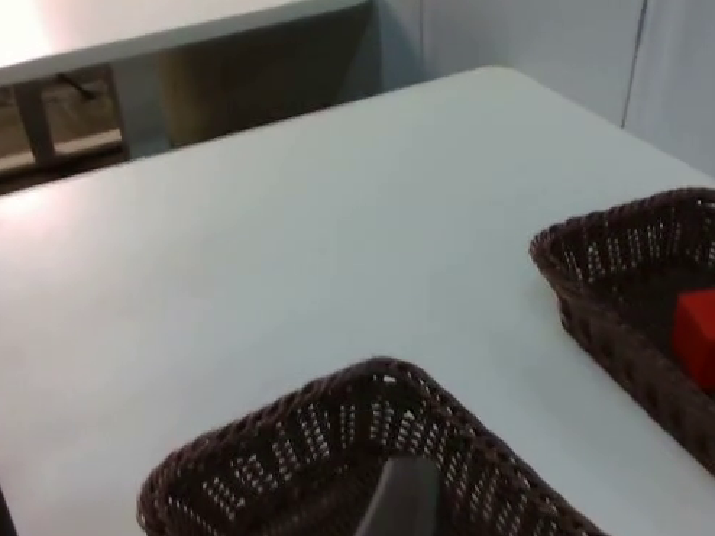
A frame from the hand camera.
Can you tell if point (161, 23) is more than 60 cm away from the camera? yep
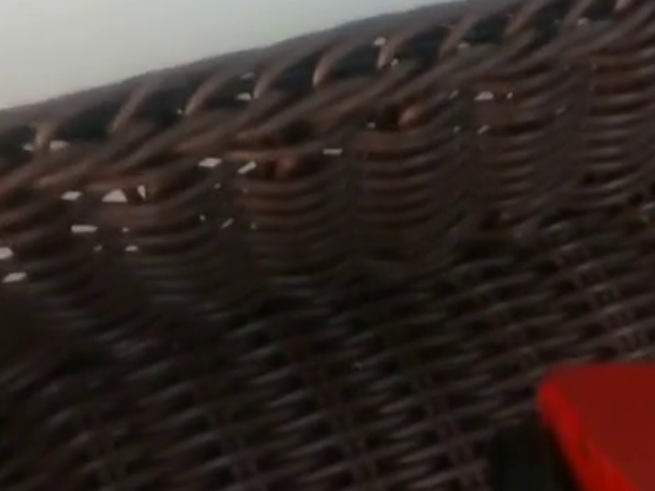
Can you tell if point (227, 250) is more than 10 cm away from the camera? yep
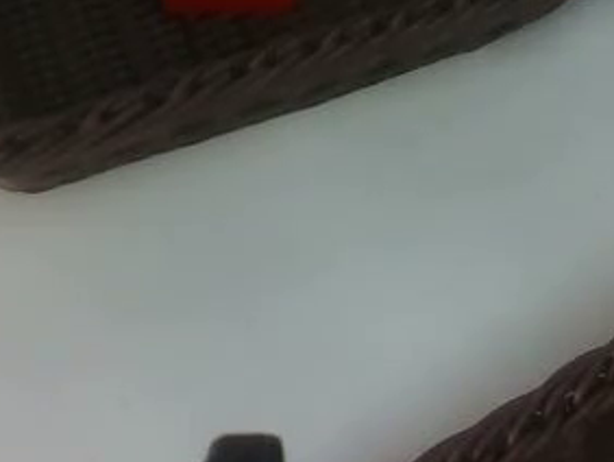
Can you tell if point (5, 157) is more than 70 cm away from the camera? nope
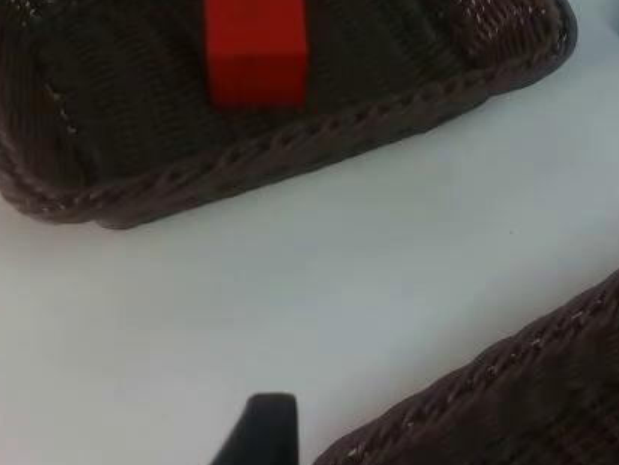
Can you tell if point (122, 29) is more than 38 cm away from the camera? yep
